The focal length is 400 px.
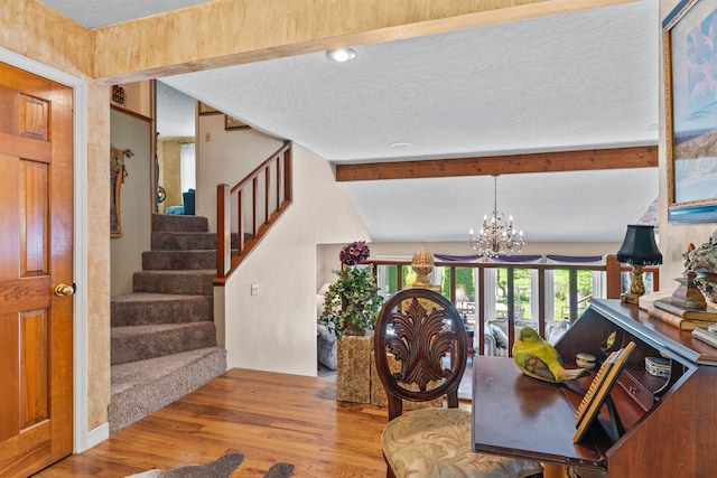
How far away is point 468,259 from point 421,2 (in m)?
6.67

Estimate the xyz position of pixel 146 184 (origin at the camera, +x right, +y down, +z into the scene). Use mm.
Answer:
(-2210, -572, 4215)

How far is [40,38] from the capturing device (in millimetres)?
1941

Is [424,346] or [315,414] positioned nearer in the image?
[424,346]

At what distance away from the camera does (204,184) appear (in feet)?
16.7

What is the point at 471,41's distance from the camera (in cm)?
217

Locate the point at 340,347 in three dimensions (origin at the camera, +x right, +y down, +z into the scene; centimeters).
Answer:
(-13, 77, 288)

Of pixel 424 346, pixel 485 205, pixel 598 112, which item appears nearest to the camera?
pixel 424 346

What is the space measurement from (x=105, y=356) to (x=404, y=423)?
1823 millimetres

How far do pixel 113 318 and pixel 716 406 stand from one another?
3.82 meters

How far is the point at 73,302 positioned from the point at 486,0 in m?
2.44

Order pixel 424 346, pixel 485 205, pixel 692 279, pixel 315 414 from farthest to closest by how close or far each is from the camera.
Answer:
pixel 485 205 → pixel 315 414 → pixel 424 346 → pixel 692 279

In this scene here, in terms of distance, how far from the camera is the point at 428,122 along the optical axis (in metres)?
3.71

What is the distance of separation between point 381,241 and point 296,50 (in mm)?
6453

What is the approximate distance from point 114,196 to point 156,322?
4.26ft

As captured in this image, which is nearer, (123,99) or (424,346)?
(424,346)

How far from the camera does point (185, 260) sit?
4215mm

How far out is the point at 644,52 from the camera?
7.40ft

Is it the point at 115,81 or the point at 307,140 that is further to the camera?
the point at 307,140

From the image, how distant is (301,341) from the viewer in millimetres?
4820

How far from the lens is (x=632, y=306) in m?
1.38

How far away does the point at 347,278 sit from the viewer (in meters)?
2.94

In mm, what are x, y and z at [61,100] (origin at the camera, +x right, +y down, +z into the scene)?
(-1518, -709, 2066)
